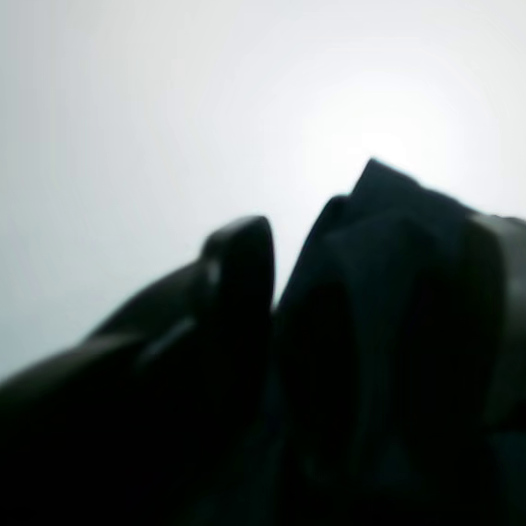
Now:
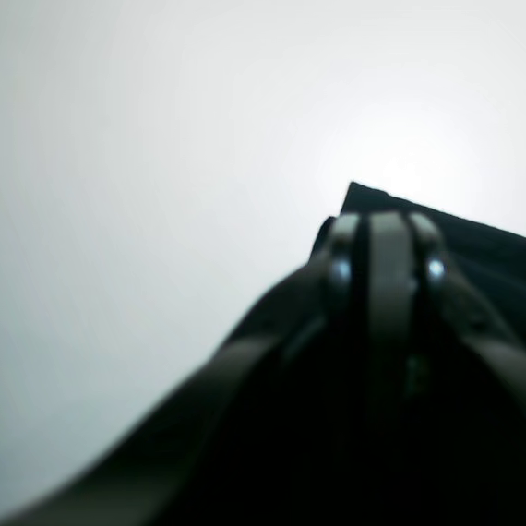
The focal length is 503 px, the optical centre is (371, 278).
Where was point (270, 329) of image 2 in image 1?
on the gripper
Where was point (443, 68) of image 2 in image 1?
[485, 53]
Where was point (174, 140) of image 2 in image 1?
[74, 103]
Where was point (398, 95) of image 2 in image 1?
[418, 83]
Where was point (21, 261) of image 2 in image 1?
out of view
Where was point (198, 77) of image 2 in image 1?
[124, 7]
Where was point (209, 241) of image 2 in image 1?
[111, 273]
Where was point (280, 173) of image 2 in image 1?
[233, 177]
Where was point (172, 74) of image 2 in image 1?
out of view
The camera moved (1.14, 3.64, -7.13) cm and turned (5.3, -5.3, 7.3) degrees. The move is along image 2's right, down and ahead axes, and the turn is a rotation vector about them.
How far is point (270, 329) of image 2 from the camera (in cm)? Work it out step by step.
Same point in image 1: it moves with the camera, so can't triangulate
Depth ≈ 8.7 cm
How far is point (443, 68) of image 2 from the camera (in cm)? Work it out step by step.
Same point in image 1: (485, 53)
Lens distortion: small
Corrected for the turn = (485, 53) rotated by (-5.3, 5.3, -7.3) degrees = (503, 87)
Parallax in x = 503 - 443 = 60 px
Pixels from centre = 503 - 371 = 132 px
Depth = (focal length * move right - pixels from centre * move ahead) / parallax = (503 * 1.14 - 132 * (-7.13)) / 60 = (573.42 - (-941.16)) / 60 = 1514.58 / 60 = 25.2 cm
